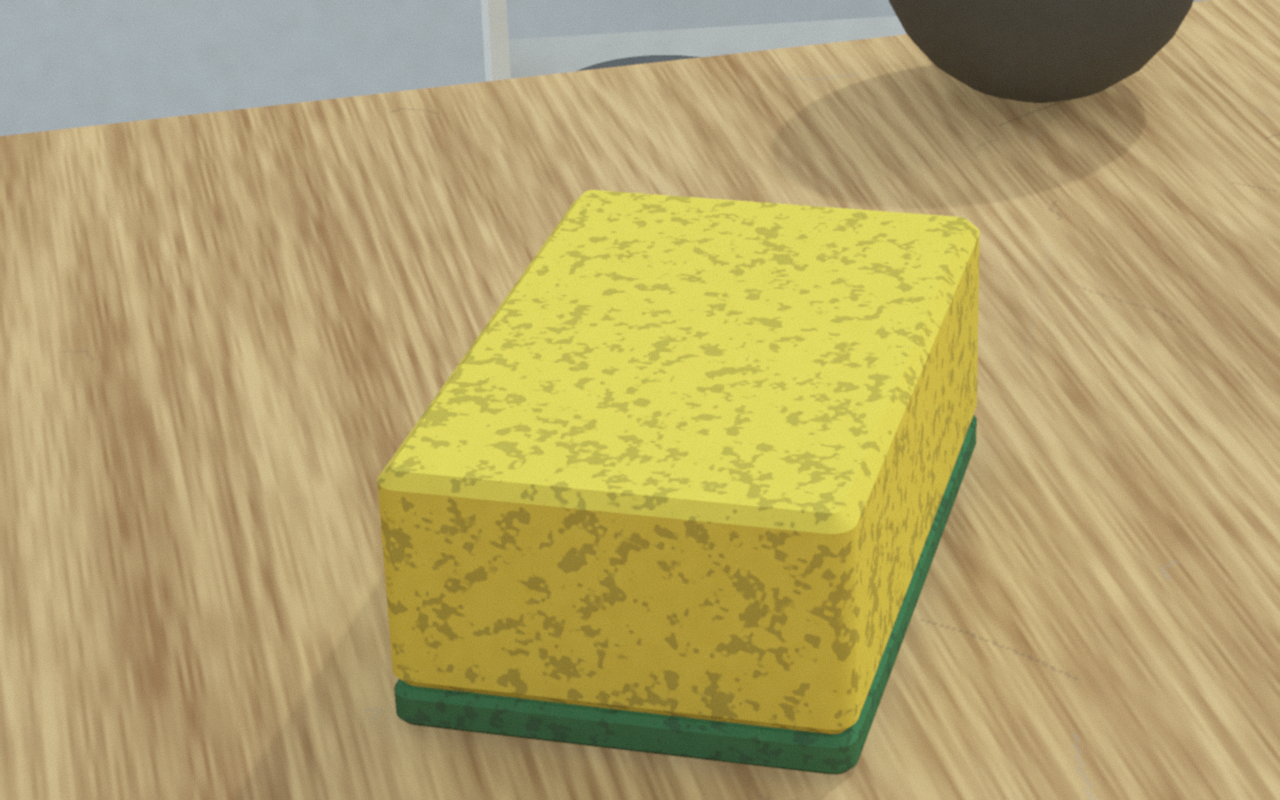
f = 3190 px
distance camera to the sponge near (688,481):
432 mm.
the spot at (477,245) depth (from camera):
605 mm.
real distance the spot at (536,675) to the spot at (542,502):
28 mm.
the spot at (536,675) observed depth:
445 mm.
